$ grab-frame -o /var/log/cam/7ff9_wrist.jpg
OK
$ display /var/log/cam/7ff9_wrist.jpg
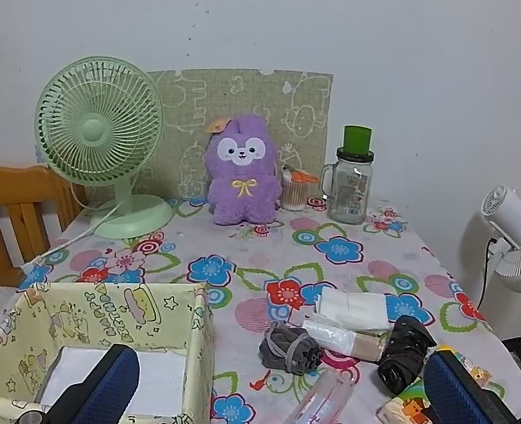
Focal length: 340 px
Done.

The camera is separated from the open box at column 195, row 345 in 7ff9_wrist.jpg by 24.7 cm.
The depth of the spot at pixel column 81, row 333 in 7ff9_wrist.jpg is 32.3 cm.
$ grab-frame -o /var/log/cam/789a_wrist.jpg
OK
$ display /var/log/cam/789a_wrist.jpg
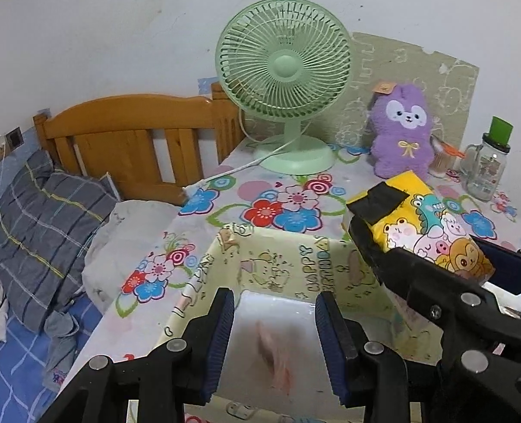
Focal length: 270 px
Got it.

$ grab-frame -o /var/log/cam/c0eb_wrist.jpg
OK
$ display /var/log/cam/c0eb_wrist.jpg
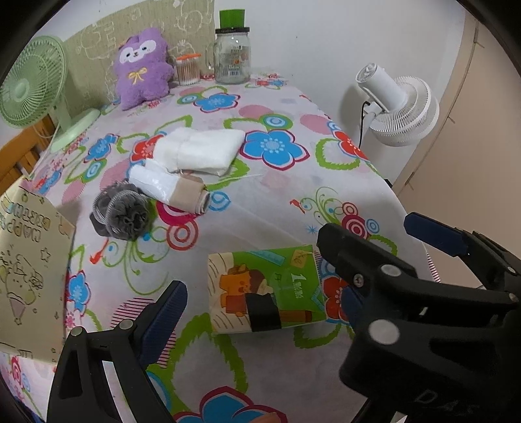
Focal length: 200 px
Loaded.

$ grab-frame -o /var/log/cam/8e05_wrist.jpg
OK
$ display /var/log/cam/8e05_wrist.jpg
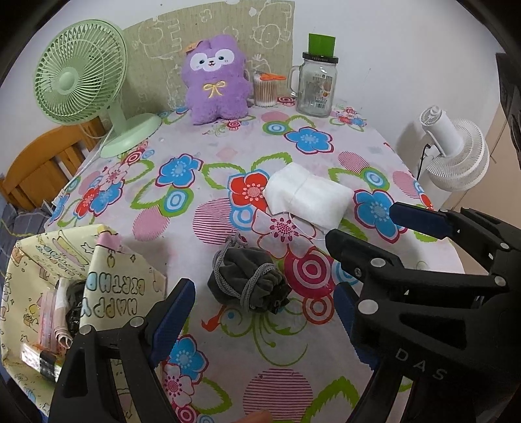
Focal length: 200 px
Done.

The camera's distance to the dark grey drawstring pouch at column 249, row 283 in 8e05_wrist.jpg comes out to 14.3 cm.
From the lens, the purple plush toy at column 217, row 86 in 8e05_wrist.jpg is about 30.7 cm away.
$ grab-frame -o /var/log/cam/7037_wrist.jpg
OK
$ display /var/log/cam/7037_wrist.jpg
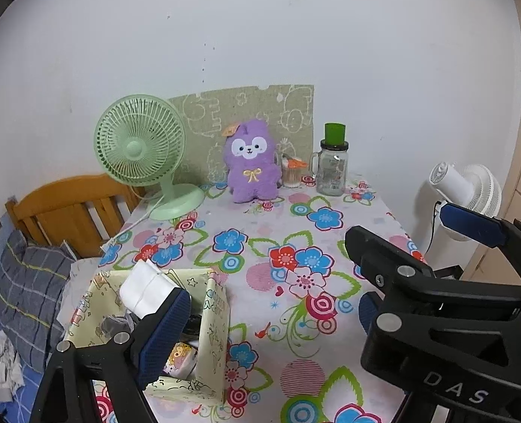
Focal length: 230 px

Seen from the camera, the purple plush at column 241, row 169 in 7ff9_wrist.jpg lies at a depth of 63.6 cm.
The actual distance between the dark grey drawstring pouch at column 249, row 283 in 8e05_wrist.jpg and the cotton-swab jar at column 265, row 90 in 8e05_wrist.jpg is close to 40.9 cm.
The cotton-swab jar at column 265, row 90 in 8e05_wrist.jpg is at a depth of 36.5 cm.
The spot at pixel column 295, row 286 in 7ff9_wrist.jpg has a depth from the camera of 47.6 cm.
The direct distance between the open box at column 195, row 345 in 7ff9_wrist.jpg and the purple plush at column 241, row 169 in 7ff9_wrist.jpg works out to 42.9 cm.
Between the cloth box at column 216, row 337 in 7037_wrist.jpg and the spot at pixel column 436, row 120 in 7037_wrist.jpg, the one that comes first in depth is the cloth box at column 216, row 337 in 7037_wrist.jpg.
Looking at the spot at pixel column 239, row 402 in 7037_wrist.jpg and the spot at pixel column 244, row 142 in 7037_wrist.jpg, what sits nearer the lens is the spot at pixel column 239, row 402 in 7037_wrist.jpg.
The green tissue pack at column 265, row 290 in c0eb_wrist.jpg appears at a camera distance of 11.7 cm.
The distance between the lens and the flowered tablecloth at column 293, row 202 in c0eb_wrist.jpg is 18.4 cm.
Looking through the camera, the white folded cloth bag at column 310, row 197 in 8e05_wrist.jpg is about 20.0 cm away.
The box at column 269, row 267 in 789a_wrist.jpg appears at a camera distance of 24.8 cm.
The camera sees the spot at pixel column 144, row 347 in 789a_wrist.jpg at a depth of 23.4 cm.
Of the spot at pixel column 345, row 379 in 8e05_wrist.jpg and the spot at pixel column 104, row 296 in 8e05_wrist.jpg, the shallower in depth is the spot at pixel column 104, row 296 in 8e05_wrist.jpg.
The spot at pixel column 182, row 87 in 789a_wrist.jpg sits 63.9 cm from the camera.
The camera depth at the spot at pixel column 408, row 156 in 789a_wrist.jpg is 45.8 cm.
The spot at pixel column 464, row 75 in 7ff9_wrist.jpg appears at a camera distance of 68.1 cm.
